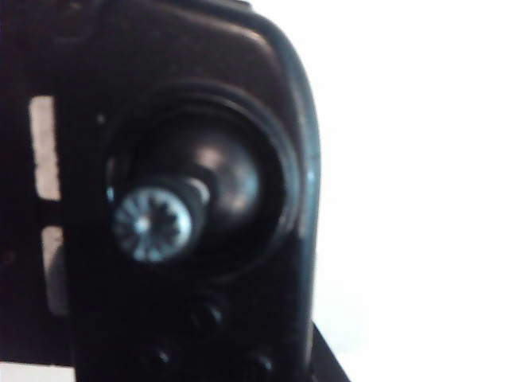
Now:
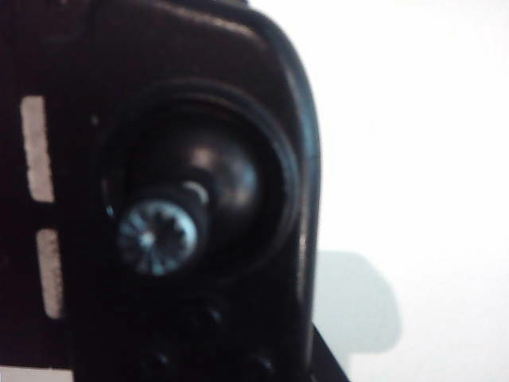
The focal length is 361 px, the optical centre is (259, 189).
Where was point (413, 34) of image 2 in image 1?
out of view
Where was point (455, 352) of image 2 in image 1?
out of view
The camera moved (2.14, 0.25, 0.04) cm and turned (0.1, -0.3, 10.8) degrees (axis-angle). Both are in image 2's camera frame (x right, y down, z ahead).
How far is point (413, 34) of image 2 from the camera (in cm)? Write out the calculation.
Same point in image 1: out of view, so can't triangulate
Estimated depth: about 8.6 cm
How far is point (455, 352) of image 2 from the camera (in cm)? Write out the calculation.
Same point in image 1: out of view, so can't triangulate
Estimated depth: about 11.7 cm
